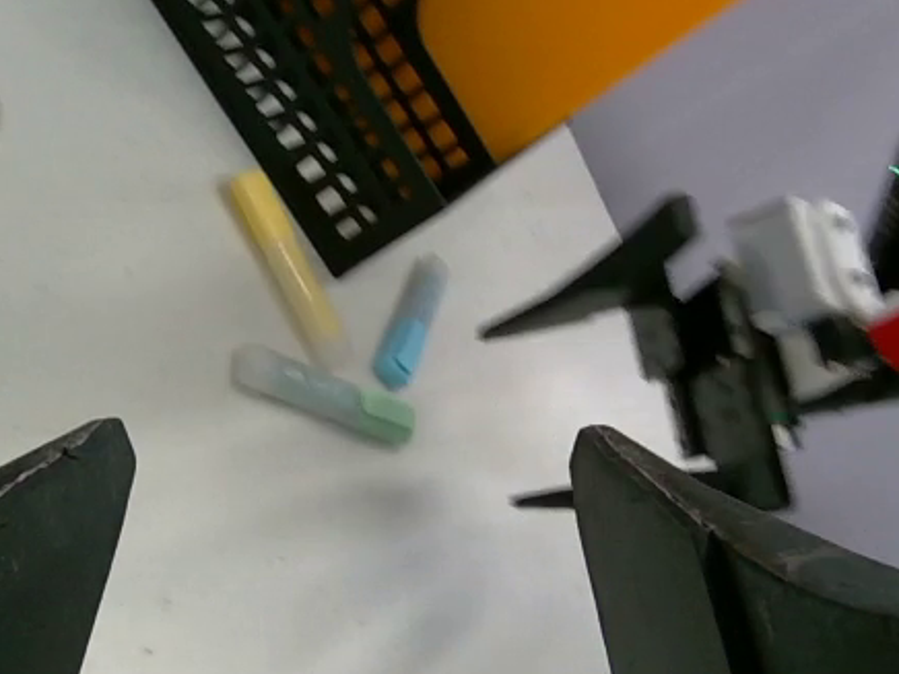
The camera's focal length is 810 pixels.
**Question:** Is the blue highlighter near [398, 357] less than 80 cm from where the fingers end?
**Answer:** yep

